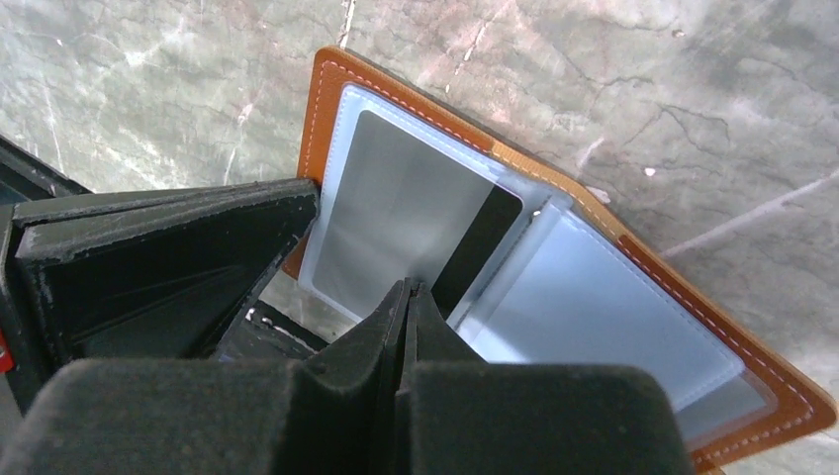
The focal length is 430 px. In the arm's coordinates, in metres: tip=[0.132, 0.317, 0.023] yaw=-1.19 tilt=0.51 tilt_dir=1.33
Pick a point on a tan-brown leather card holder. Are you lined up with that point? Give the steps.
Tan-brown leather card holder: pixel (799, 411)
Spot straight below the gripper: (426, 268)
Error right in the image ~ 0.119 m
Error up in the image ~ -0.011 m
Image right, in the arm's axes = (cos(yaw), sin(yaw)) = (cos(-1.19), sin(-1.19)) = (0.372, -0.928)
Image up, in the arm's axes = (-sin(yaw), cos(yaw)) = (0.928, 0.372)
Move = error right * image right + error up * image up = 0.119 * (0.372, -0.928) + (-0.011) * (0.928, 0.372) = (0.034, -0.115) m
Target = tip + move = (0.132, 0.317) + (0.034, -0.115) = (0.166, 0.202) m
Distance to move = sqrt(0.034**2 + (-0.115)**2) = 0.120 m
Lined up (within 0.02 m)? 0.120 >= 0.02, so no
